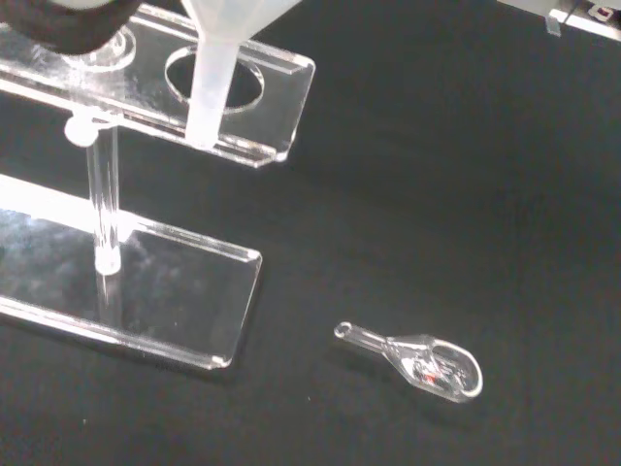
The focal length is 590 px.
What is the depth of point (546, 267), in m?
0.523
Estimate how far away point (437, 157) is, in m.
0.580
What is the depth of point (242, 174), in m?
0.504
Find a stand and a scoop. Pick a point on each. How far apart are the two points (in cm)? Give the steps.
Stand: at (282, 87), depth ≈ 28.9 cm
Scoop: at (417, 354), depth ≈ 41.7 cm
Gap in the image plane ≈ 17.9 cm
Depth gap = 41.7 − 28.9 = 12.8 cm
Distance = √(gap in the image plane² + depth gap²) = √(17.9² + 12.8²) = 22.0 cm
